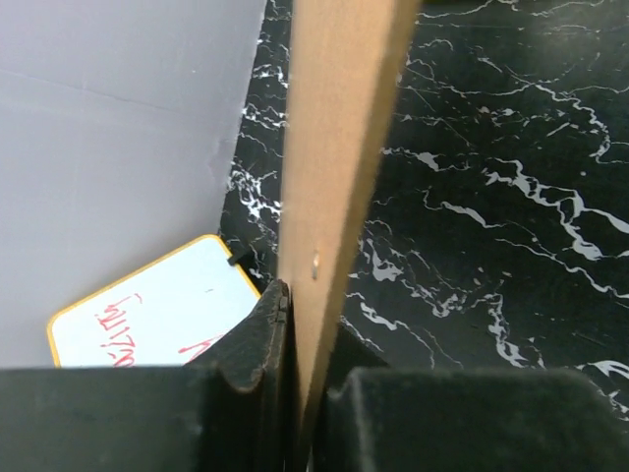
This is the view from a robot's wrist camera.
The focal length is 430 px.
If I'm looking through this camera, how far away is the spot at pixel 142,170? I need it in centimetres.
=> Relative to the camera, the spot at pixel 142,170 sits at a depth of 61.6 cm.
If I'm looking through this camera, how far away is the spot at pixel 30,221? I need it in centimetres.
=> Relative to the camera, the spot at pixel 30,221 sits at a depth of 54.5 cm.
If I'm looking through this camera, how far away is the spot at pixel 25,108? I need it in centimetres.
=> Relative to the camera, the spot at pixel 25,108 sits at a depth of 49.9 cm.
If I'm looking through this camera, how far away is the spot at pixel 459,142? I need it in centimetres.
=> Relative to the camera, the spot at pixel 459,142 sits at a depth of 40.3 cm.
